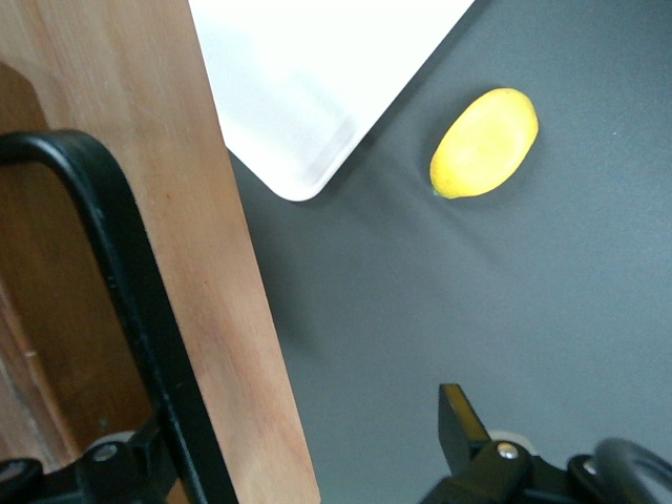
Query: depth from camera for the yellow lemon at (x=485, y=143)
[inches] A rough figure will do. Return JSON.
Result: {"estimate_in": 11}
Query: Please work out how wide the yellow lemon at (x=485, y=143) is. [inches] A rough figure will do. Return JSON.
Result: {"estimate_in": 2}
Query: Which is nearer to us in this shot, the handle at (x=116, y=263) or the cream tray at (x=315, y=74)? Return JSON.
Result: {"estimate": "handle"}
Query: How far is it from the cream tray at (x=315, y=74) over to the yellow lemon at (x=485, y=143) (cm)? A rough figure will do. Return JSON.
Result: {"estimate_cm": 15}
